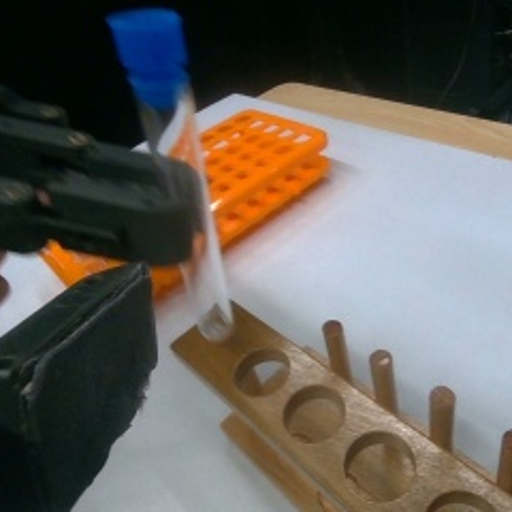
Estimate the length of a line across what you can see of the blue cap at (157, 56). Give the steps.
Physical size ≈ 1.6 cm
Opposite edges: (122, 64), (187, 51)
Size in the image = √((187 - 122)² + (64 - 51)²) = 66 px
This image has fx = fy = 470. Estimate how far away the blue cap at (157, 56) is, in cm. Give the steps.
Depth = focal length · physical size / size in the image = 470 · 1.6 / 66 = 11.4 cm
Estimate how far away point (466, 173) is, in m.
0.411
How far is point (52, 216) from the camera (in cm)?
13.2
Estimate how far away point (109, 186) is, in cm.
13.4
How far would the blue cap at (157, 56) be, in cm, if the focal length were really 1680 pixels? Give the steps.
Depth = focal length · physical size / size in the image = 1680 · 1.6 / 66 = 40.7 cm
